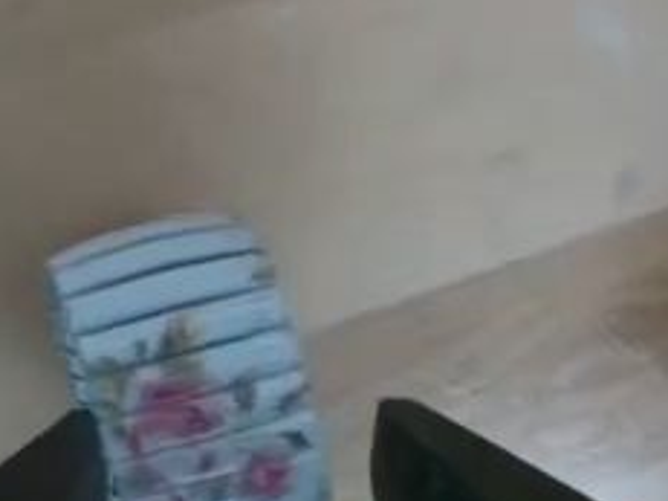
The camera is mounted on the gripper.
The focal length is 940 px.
What depth does the camera see the point at (102, 299) at, in cm? Format: JSON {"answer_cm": 9.3}
Estimate how far from the lens the point at (663, 7) is. Answer in cm. Format: JSON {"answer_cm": 12.7}
How far are the point at (663, 7) and the point at (281, 7) from each other, in cm? Format: JSON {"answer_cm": 5.1}
Say how far the point at (111, 125) is from the point at (102, 299). Answer in cm. Format: JSON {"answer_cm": 2.2}
